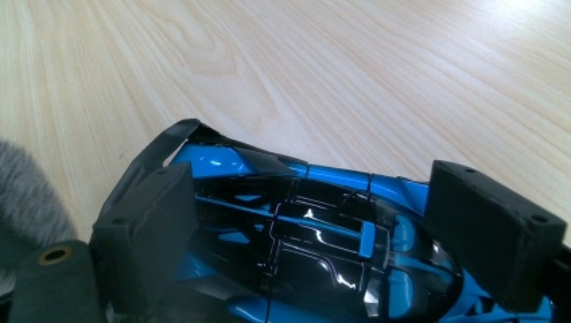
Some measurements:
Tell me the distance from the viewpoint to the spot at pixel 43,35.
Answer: 23 centimetres
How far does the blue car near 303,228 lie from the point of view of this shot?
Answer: 9 centimetres
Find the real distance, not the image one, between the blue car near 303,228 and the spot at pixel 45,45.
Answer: 25 centimetres
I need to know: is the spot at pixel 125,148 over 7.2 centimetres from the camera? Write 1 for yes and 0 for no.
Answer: 1
